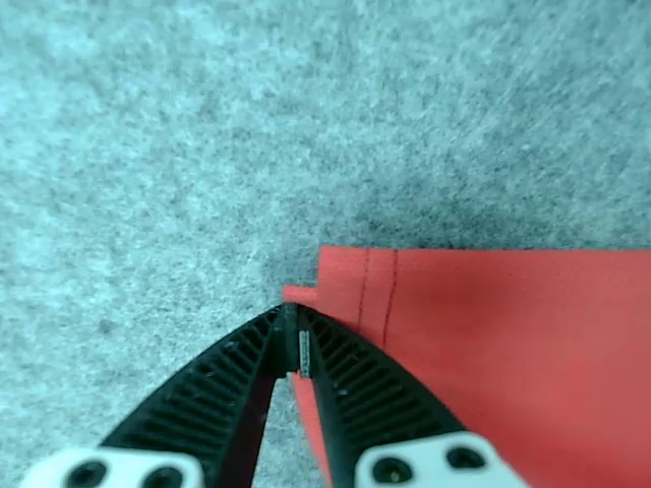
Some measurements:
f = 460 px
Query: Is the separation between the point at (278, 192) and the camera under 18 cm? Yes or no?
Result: yes
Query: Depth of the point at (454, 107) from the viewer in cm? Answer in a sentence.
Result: That's 10 cm.
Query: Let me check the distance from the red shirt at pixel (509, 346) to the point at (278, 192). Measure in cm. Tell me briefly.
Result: Close to 7 cm.
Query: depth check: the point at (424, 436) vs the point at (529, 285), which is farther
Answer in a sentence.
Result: The point at (529, 285) is further away.
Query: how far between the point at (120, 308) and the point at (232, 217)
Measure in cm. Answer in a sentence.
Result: It's about 4 cm.
